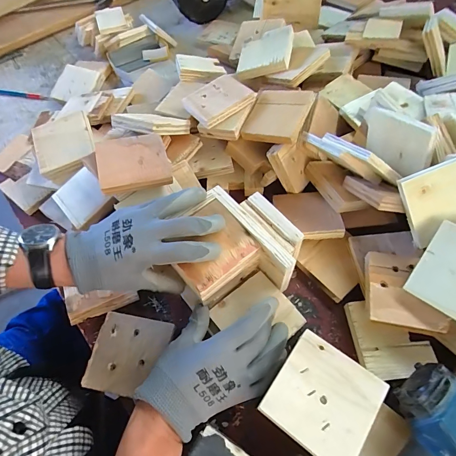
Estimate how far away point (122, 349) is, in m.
0.375
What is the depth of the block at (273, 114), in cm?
46.9
